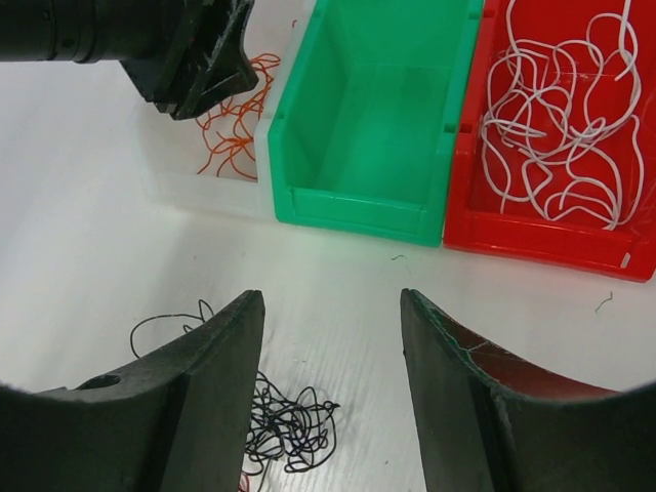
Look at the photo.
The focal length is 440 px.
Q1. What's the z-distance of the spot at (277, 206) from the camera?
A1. 12.7 in.

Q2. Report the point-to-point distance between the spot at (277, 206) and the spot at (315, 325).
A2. 3.6 in.

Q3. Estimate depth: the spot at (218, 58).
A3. 10.6 in.

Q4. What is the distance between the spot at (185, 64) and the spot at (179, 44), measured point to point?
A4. 0.7 in.

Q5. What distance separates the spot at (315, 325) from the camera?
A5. 12.7 in.

